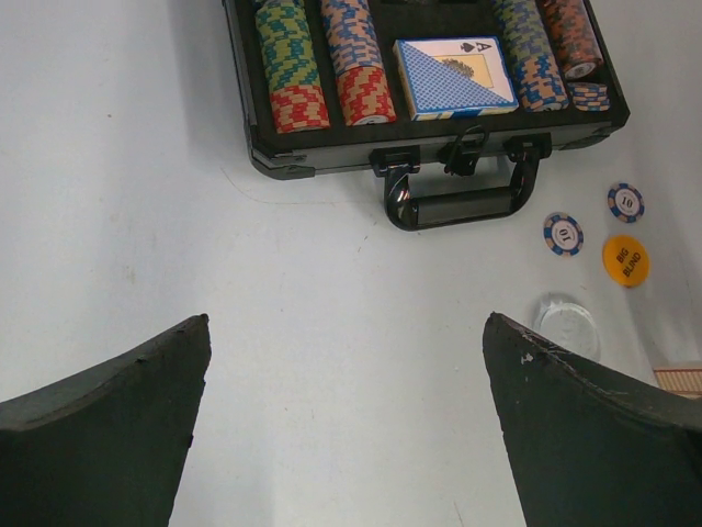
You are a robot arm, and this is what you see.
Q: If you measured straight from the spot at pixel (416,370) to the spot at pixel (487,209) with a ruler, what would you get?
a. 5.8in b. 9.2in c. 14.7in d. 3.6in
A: a.
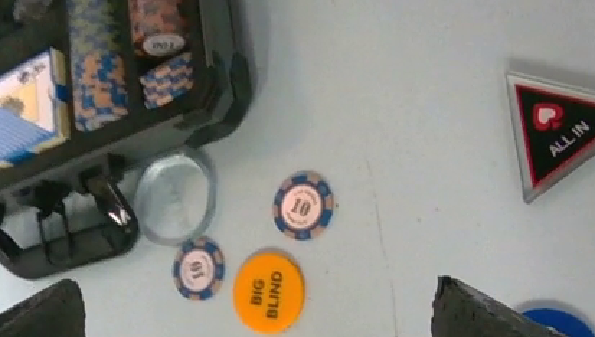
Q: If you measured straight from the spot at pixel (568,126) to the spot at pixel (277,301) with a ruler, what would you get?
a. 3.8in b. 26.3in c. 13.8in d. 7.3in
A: d.
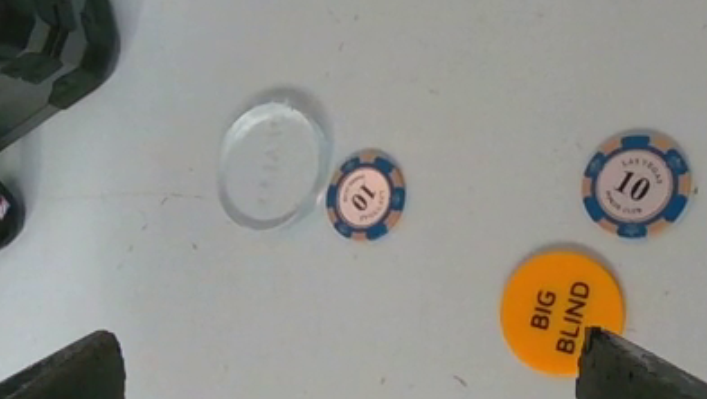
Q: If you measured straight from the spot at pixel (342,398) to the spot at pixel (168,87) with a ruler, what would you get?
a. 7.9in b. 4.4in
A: a.
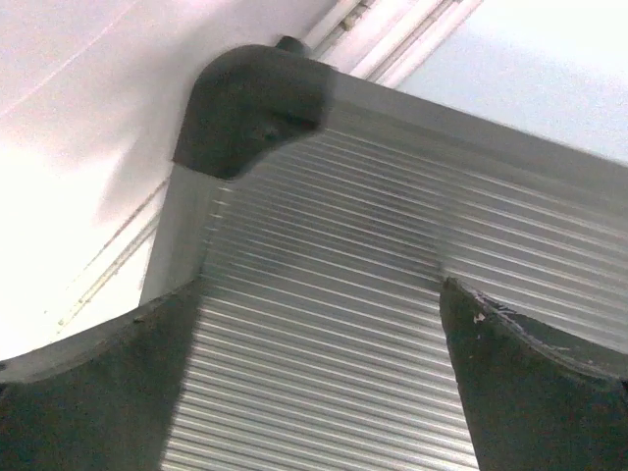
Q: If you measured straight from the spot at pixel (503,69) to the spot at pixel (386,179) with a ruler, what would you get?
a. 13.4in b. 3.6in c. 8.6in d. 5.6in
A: d.
